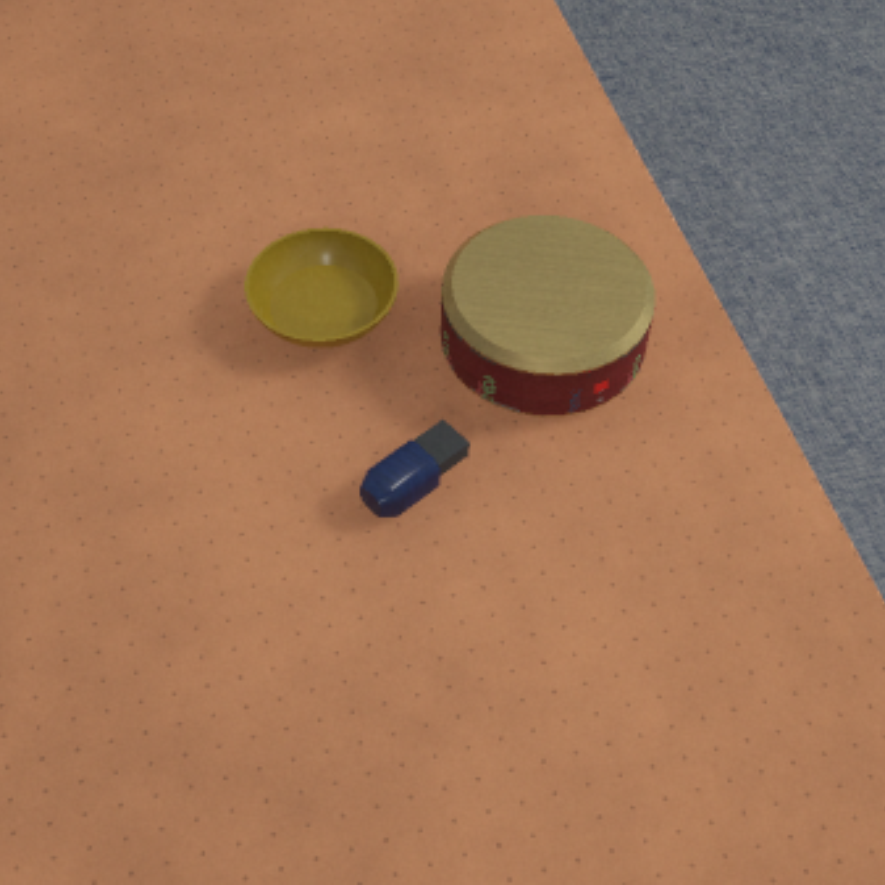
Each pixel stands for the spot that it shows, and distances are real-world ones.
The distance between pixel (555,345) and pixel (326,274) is 116 millimeters.
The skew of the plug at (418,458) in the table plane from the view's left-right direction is 42 degrees.
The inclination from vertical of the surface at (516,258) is 90 degrees.
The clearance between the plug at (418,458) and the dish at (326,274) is 53 millimeters.
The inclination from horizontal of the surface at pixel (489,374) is 89 degrees.
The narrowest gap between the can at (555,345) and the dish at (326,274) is 19 millimeters.
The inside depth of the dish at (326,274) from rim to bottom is 13 millimeters.
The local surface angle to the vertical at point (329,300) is 90 degrees.
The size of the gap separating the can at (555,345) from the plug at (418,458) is 24 millimeters.
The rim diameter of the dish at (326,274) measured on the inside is 60 millimeters.
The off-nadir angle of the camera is 36 degrees.
